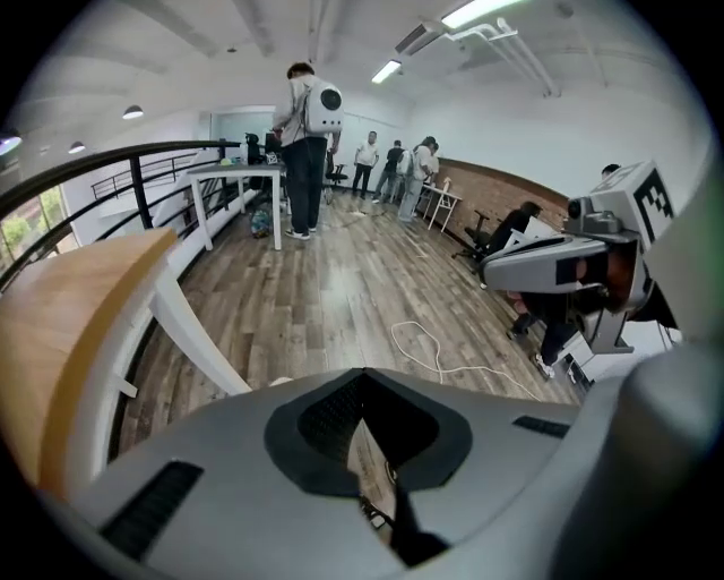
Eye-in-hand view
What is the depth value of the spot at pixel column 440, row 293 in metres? 1.50 metres.
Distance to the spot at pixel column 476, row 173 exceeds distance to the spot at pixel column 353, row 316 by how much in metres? 1.18 metres.
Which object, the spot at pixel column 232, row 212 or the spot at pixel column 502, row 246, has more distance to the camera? The spot at pixel column 232, row 212.
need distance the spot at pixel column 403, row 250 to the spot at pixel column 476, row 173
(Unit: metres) 2.11 metres.
